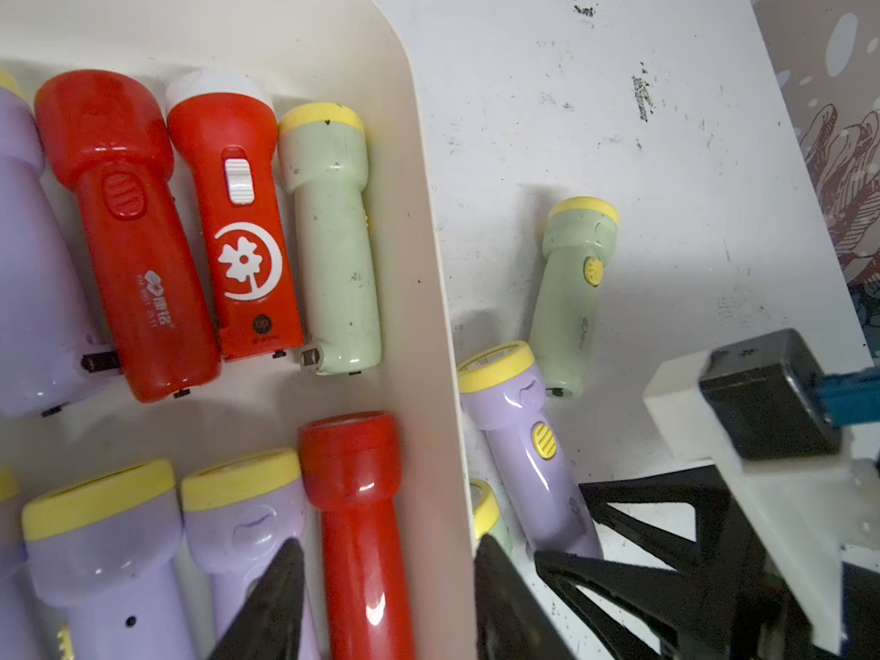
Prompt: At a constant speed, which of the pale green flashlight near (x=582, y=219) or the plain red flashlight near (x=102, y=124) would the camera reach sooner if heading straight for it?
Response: The plain red flashlight

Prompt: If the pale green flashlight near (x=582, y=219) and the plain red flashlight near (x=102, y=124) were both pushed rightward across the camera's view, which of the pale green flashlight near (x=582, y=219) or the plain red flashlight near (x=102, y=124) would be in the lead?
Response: The pale green flashlight

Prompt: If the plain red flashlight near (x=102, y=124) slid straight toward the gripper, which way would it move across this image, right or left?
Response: Right

